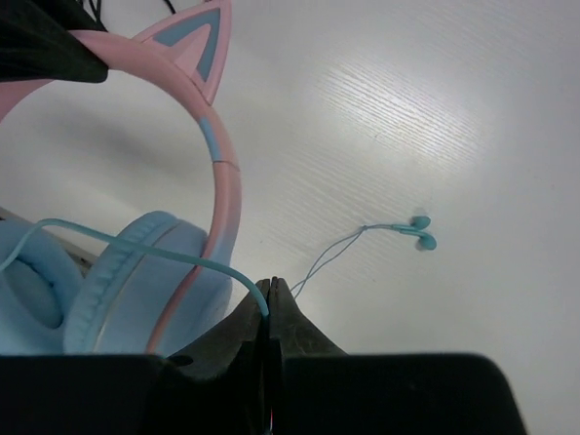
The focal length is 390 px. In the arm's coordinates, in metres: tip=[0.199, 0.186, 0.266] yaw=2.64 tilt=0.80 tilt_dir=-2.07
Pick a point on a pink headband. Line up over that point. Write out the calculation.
Pink headband: at (179, 54)
Where the gripper would land: (283, 238)
Gap right in the picture: about -0.045 m
Gap up in the picture: about 0.107 m
Picture right, in the arm's axes = (cos(yaw), sin(yaw)) = (cos(2.64), sin(2.64)) = (-0.877, 0.481)
Picture up, in the arm's axes = (-sin(yaw), cos(yaw)) = (-0.481, -0.877)
Move = gap right * picture right + gap up * picture up = -0.045 * (-0.877, 0.481) + 0.107 * (-0.481, -0.877) = (-0.012, -0.115) m
Goal = tip + move = (0.199, 0.186) + (-0.012, -0.115) = (0.187, 0.071) m
Length of the move = sqrt((-0.012)^2 + (-0.115)^2) = 0.116 m
Already lined up (within 0.02 m)? 0.116 >= 0.02, so no
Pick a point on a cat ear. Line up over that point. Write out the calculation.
Cat ear: at (192, 38)
Where the gripper would land: (283, 238)
Gap right in the picture: about -0.039 m
Gap up in the picture: about 0.115 m
Picture right, in the arm's axes = (cos(yaw), sin(yaw)) = (cos(2.64), sin(2.64)) = (-0.877, 0.481)
Picture up, in the arm's axes = (-sin(yaw), cos(yaw)) = (-0.481, -0.877)
Move = gap right * picture right + gap up * picture up = -0.039 * (-0.877, 0.481) + 0.115 * (-0.481, -0.877) = (-0.021, -0.120) m
Goal = tip + move = (0.199, 0.186) + (-0.021, -0.120) = (0.178, 0.066) m
Length of the move = sqrt((-0.021)^2 + (-0.120)^2) = 0.122 m
Already lined up (within 0.02 m)? 0.122 >= 0.02, so no
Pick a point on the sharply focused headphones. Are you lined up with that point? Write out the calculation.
Sharply focused headphones: at (136, 302)
Where the gripper would land: (283, 238)
Gap right in the picture: about -0.057 m
Gap up in the picture: about -0.007 m
Picture right, in the arm's axes = (cos(yaw), sin(yaw)) = (cos(2.64), sin(2.64)) = (-0.877, 0.481)
Picture up, in the arm's axes = (-sin(yaw), cos(yaw)) = (-0.481, -0.877)
Move = gap right * picture right + gap up * picture up = -0.057 * (-0.877, 0.481) + (-0.007) * (-0.481, -0.877) = (0.053, -0.021) m
Goal = tip + move = (0.199, 0.186) + (0.053, -0.021) = (0.252, 0.165) m
Length of the move = sqrt(0.053^2 + (-0.021)^2) = 0.057 m
Lined up (within 0.02 m)? 0.057 >= 0.02, so no
